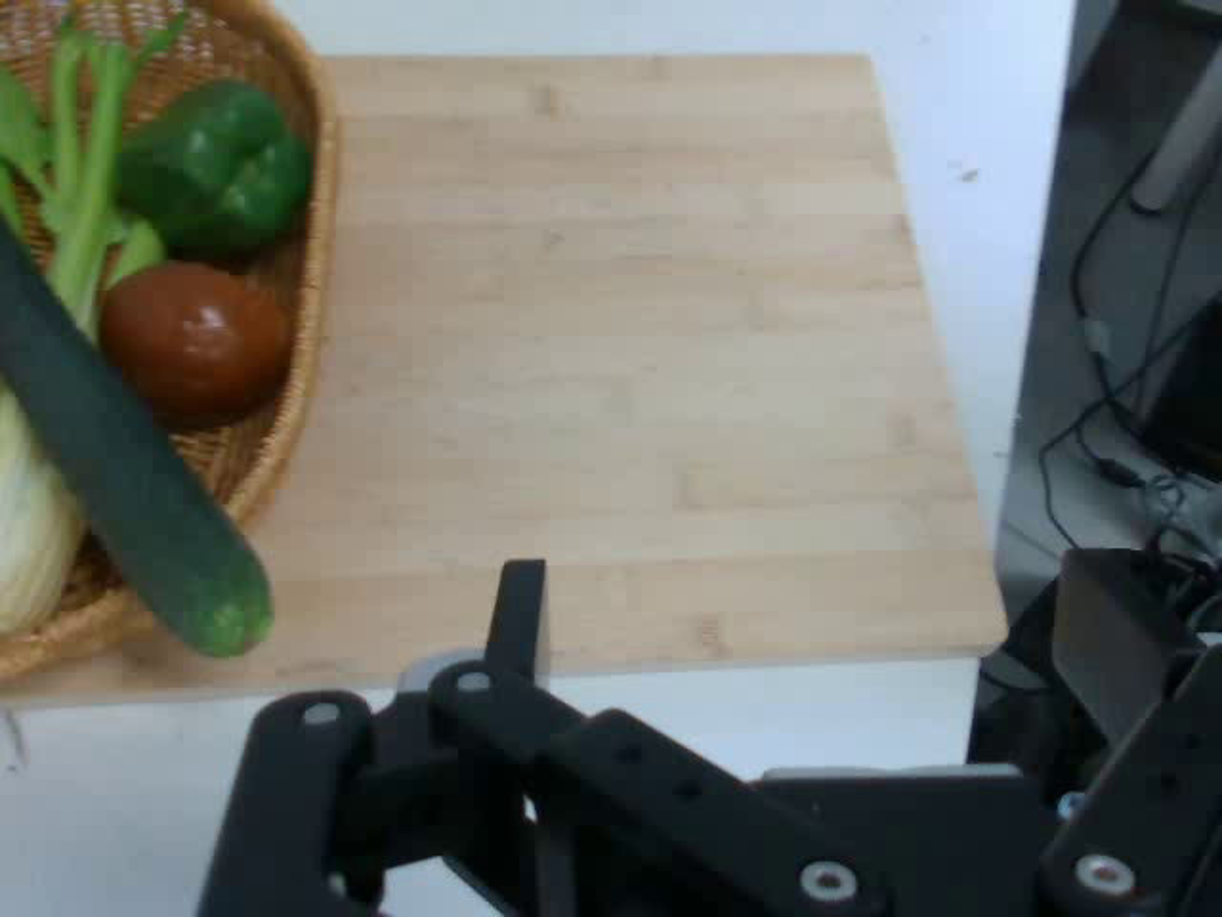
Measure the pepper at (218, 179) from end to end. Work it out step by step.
True size ≈ 7.0 cm
Edges: (165, 109), (267, 243)
Size in pixels = √((267 − 165)² + (243 − 109)²) = 168 px
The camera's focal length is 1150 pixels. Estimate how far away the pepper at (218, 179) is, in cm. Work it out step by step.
Distance from the camera = focal length × true size / size in pixels = 1150 × 7.0 / 168 = 47.9 cm
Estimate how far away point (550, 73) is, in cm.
64.6
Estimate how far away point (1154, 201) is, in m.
1.813
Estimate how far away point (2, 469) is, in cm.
45.9
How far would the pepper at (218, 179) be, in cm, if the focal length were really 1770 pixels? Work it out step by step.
Distance from the camera = focal length × true size / size in pixels = 1770 × 7.0 / 168 = 73.8 cm
